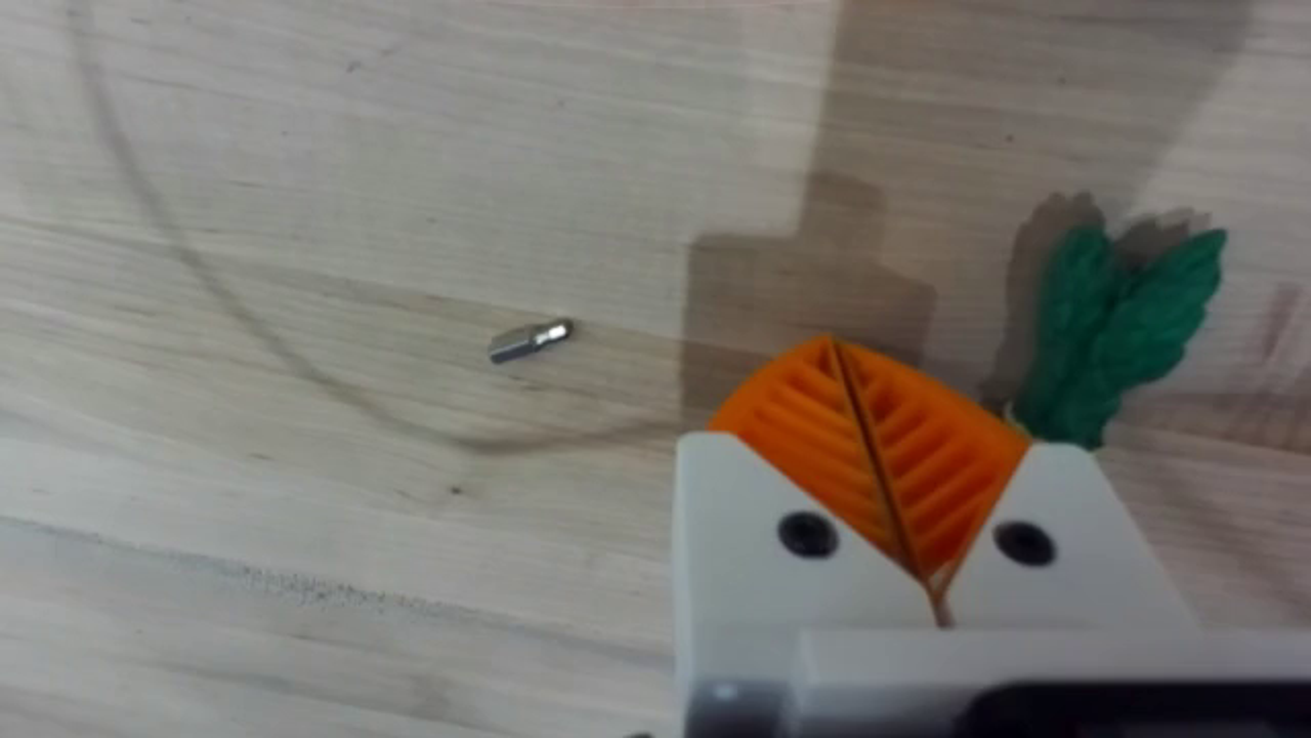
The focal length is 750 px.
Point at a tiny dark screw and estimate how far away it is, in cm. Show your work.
Pixel: (531, 341)
Opposite edges: (489, 353), (574, 324)
Span in the image = sqrt((574 - 489)^2 + (353 - 324)^2) = 90 px
Real span: about 2.5 cm
Distance = focal length * real span / span in the image = 750 * 2.5 / 90 = 20.8 cm
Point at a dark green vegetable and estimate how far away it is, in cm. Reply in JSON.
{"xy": [1117, 326], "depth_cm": 16.1}
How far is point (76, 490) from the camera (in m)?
0.265
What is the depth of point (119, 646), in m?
0.321
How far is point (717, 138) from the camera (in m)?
0.164
